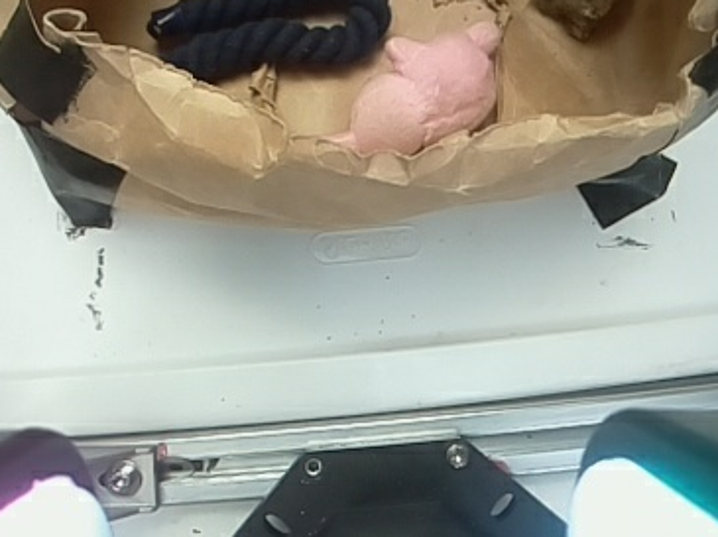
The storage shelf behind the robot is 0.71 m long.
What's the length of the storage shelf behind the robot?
The storage shelf behind the robot is 0.71 m long.

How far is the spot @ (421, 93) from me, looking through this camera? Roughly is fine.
Approximately 10 inches.

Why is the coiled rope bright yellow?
The rope isn't yellow; it's a dark navy blue.

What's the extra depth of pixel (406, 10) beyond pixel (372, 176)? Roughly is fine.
Roughly 5 inches farther from the camera.

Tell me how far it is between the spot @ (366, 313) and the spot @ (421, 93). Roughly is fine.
Best guess: 4 inches.

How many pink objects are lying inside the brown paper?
There is one pink object inside the brown paper.

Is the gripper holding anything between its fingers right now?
No, there is nothing between the gripper's fingers.

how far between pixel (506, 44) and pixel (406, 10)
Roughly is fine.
Estimated: 2 inches.

